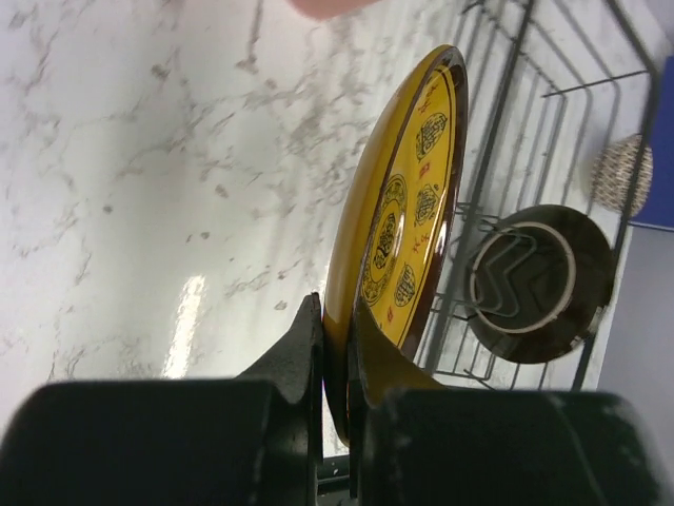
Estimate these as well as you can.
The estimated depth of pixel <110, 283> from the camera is 265 mm.
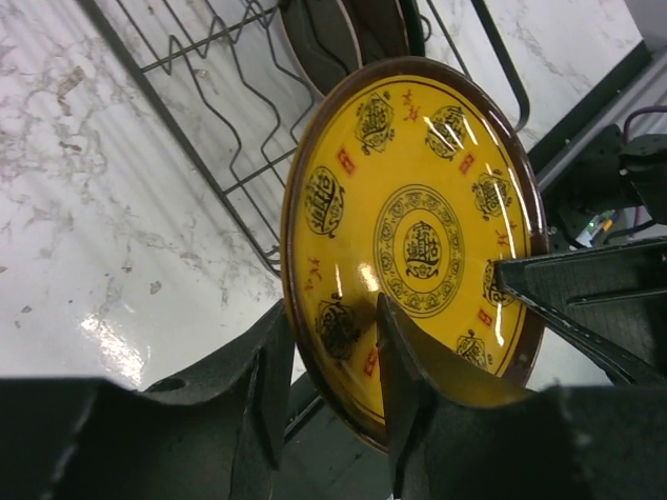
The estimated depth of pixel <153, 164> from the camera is 330 mm.
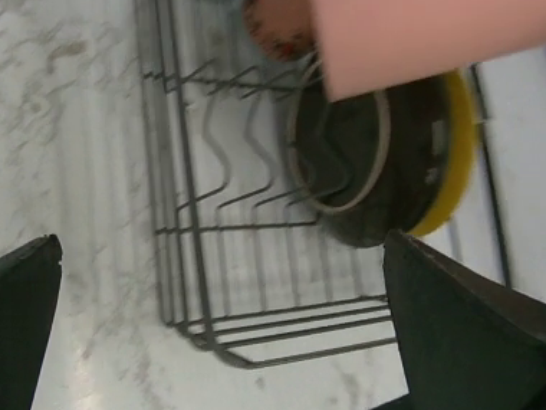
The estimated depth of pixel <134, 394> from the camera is 356 mm.
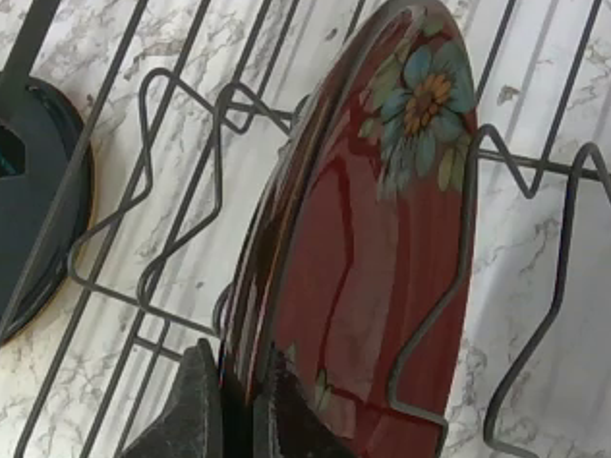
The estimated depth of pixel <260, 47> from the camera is 357 mm.
